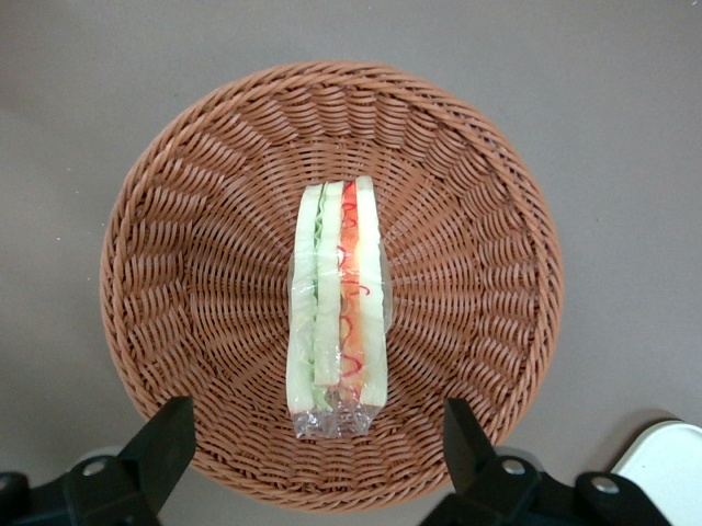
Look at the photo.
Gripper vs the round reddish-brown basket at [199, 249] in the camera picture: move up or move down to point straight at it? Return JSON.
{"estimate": "up"}
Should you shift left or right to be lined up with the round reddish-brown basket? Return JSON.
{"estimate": "left"}
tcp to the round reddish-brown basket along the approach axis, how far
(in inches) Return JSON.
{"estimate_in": 6.1}
